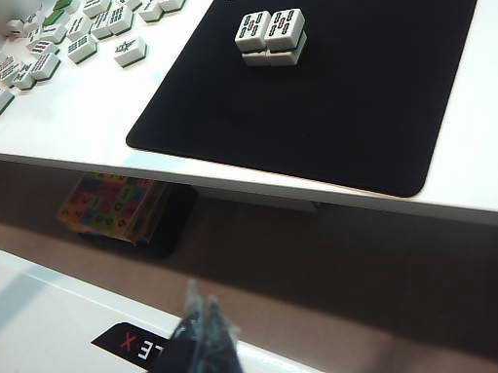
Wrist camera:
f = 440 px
**Question:** Give me the side offset to the tiles, measured from the fingertips. (Unit: cm) Roughly is fine. Say it as you would aloud.
**Answer:** three centimetres to the right

**Question:** Can you tell how far the tiles is from the camera in cm? Roughly is fine. Say it as you would aloud.
**Answer:** forty-eight centimetres

